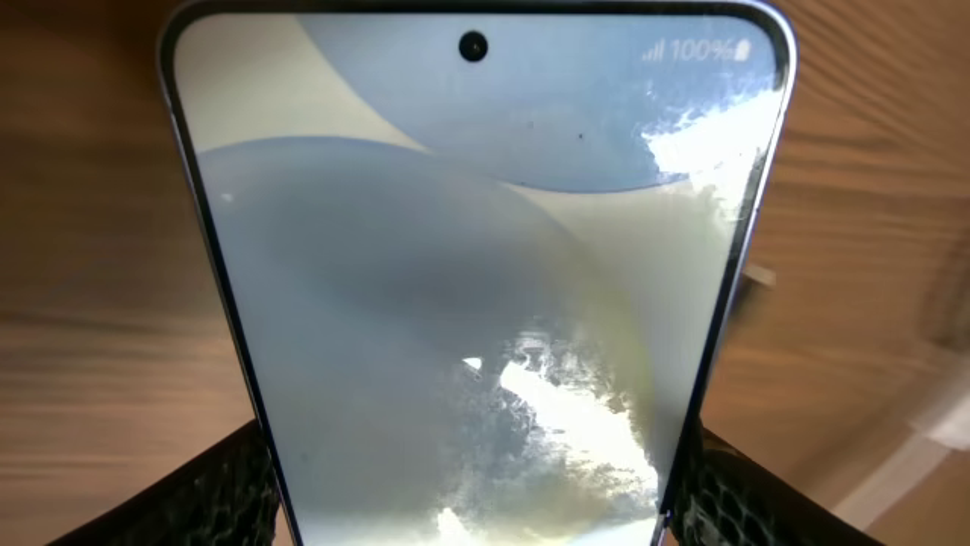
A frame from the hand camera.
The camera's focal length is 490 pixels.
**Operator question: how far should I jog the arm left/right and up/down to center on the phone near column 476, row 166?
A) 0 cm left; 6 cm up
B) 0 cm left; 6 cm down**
A

